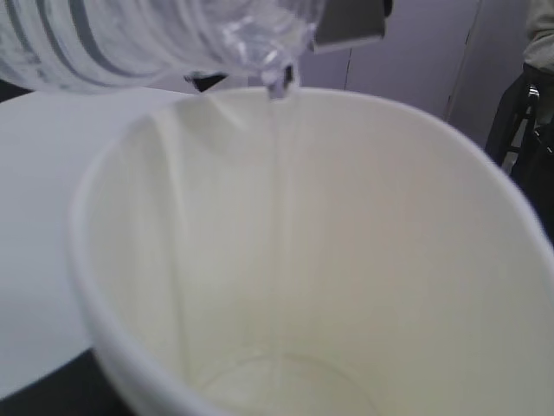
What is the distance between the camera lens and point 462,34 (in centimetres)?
127.8

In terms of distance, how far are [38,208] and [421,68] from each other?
4.142ft

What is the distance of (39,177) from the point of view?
402 mm

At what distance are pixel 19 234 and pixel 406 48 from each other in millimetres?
1267

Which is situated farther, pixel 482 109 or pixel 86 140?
pixel 482 109

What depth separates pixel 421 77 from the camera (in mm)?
1372

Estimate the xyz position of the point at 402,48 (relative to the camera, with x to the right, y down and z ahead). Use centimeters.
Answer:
(39.0, -45.2, 133.8)

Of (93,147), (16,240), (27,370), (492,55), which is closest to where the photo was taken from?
(27,370)

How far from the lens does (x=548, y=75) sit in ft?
2.820

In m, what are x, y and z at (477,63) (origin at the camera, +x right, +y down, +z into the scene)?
(0.612, -0.397, 1.312)

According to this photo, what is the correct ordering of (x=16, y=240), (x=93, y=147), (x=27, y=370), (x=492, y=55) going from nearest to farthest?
(x=27, y=370), (x=16, y=240), (x=93, y=147), (x=492, y=55)

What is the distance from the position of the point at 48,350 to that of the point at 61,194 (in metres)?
0.172

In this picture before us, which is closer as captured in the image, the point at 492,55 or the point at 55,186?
the point at 55,186

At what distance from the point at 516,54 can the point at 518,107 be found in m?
0.420

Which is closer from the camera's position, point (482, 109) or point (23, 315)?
point (23, 315)

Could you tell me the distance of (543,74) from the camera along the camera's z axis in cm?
86.5

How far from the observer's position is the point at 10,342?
24.9 centimetres

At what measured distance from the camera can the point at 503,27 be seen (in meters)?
1.240

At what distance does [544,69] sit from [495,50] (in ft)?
1.545

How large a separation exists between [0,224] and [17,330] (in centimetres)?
12.0

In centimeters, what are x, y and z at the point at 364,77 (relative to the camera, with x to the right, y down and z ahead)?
(28.9, -38.2, 140.6)

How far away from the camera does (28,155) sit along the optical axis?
43.5 cm

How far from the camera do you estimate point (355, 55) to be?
1.373m
